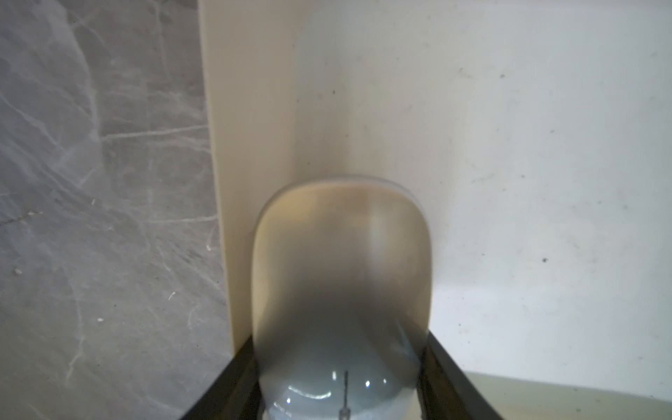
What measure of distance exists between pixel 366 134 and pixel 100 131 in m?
0.12

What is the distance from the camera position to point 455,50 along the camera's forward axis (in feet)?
0.26

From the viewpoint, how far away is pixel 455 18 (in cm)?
7.5

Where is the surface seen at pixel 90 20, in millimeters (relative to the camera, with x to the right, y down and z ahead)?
(-94, -66, 89)

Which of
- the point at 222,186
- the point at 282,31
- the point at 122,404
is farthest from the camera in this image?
the point at 122,404

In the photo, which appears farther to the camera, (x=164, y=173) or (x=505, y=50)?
(x=164, y=173)

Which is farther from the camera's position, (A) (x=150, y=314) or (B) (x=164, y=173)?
(A) (x=150, y=314)

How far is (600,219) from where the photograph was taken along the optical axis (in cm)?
8.9

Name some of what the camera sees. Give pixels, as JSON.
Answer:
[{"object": "silver mouse", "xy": [342, 277]}]

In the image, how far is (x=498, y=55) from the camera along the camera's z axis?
3.02 inches

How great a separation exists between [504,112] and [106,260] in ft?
0.64

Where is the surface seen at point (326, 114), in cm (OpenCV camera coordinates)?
(-0.4, -3.2, 9.0)

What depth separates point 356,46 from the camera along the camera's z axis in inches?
3.19

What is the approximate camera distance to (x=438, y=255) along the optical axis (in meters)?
0.10

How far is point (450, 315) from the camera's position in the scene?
0.11 m

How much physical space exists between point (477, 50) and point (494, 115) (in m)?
0.02

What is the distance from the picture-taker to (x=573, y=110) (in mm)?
79

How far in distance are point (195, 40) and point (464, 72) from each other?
9.8 centimetres
